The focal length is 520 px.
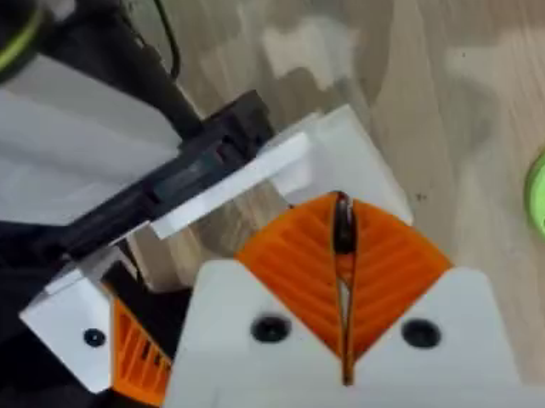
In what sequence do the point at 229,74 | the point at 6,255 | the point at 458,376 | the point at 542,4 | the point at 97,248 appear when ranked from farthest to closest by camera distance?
the point at 6,255 > the point at 229,74 > the point at 542,4 > the point at 97,248 > the point at 458,376

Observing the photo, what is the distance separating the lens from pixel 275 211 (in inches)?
16.12

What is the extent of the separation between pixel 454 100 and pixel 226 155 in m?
0.219

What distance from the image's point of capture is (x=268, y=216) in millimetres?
413

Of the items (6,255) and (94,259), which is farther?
(6,255)

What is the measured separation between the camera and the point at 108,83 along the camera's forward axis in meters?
0.196

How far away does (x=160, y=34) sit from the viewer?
375 mm

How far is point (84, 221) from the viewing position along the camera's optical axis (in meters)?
0.211

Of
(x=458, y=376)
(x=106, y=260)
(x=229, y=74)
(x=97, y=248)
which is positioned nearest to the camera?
(x=458, y=376)

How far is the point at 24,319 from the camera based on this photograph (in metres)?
0.247

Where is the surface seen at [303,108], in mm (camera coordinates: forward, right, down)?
(374, 23, -69)

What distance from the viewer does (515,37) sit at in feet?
1.075

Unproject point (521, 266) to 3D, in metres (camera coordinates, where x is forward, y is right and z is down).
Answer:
(0.385, 0.192, 0.049)

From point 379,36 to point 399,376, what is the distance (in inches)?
11.30

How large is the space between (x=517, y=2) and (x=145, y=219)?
0.271 metres

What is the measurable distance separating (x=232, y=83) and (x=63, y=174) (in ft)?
0.731

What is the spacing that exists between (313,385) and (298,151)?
0.341 ft

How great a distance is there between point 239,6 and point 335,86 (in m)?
0.084

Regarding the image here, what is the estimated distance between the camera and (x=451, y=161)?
0.366 metres

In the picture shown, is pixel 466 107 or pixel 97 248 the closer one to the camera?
pixel 97 248

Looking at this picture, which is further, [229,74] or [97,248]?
[229,74]

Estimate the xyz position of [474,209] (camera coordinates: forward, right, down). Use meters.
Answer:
(0.376, 0.151, 0.004)

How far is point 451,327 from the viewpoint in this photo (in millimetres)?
115
